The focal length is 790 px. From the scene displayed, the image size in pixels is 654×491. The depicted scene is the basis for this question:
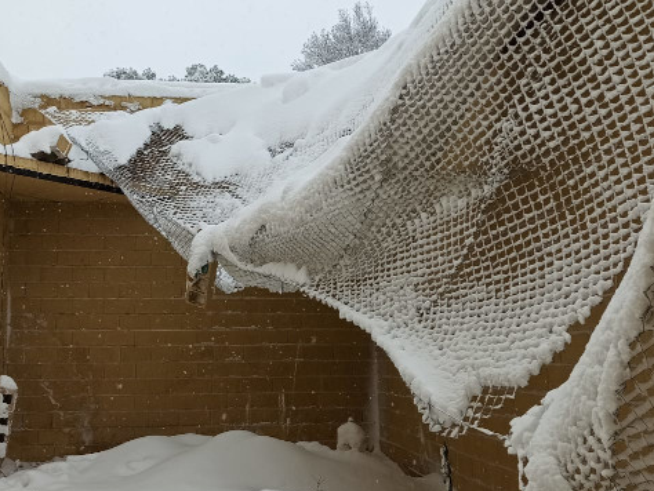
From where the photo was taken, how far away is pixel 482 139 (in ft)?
6.06

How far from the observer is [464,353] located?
1.74 meters

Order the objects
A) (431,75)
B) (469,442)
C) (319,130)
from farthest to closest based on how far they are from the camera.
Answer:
(469,442), (319,130), (431,75)

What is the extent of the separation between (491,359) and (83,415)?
13.3 feet

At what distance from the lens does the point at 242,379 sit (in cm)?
536

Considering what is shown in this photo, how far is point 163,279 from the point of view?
5.30m

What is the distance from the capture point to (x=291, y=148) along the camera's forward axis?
10.1 ft

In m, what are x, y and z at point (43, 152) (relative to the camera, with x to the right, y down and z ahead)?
(-1.59, -0.52, 4.38)

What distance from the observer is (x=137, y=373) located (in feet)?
17.1

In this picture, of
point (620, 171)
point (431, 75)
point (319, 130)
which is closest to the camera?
point (620, 171)

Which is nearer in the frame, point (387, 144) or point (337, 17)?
point (387, 144)

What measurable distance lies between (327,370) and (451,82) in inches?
152

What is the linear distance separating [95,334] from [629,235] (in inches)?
170

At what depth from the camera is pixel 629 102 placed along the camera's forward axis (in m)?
1.52

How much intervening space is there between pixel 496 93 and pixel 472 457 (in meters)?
2.63

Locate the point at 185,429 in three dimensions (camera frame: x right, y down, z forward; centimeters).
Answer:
(-95, 124, 522)

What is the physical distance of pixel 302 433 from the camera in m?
5.40

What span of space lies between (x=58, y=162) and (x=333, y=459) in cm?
234

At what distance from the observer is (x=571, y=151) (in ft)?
5.44

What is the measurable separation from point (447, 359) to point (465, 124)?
0.54m

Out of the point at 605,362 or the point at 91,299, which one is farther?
the point at 91,299

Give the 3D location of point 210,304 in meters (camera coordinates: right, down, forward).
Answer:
(-0.79, 0.40, 5.31)
